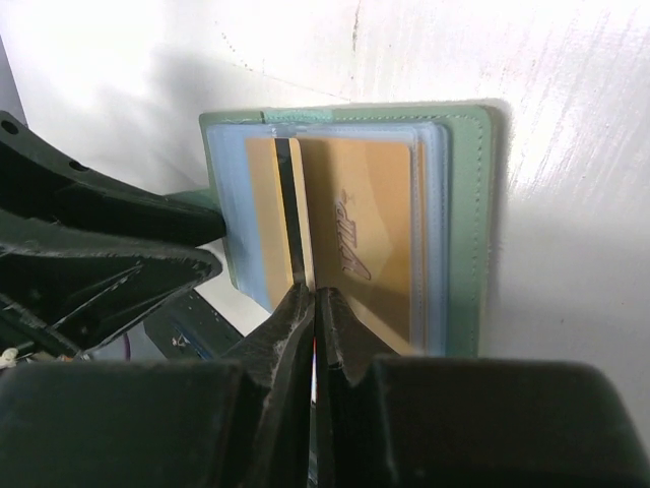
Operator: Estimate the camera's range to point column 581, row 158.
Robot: 3.8 in, roughly.
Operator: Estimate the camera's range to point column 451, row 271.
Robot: 4.9 in, roughly.
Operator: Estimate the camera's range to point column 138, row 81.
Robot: 10.1 in, roughly.
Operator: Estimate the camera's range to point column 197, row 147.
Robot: 9.0 in, roughly.
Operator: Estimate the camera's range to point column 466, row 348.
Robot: 5.2 in, roughly.
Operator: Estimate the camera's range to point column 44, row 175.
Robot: 7.6 in, roughly.
